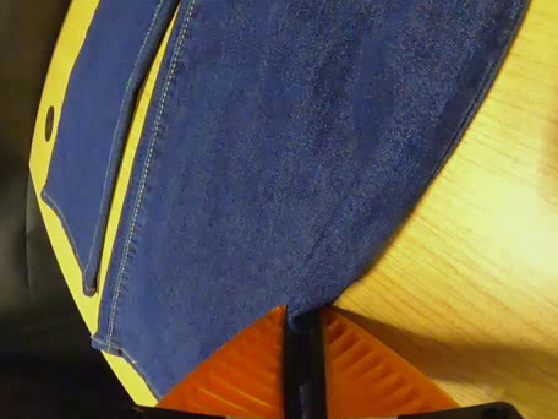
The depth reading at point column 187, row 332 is 20.4 cm.
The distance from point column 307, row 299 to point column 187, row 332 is 9.4 cm.
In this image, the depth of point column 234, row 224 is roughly 17.3 cm.
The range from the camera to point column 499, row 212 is 9.6 cm.
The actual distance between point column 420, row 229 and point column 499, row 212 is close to 2.6 cm.
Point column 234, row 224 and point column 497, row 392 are 12.9 cm apart.
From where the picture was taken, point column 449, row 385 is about 10.9 cm away.
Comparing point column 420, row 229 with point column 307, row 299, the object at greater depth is point column 307, row 299.
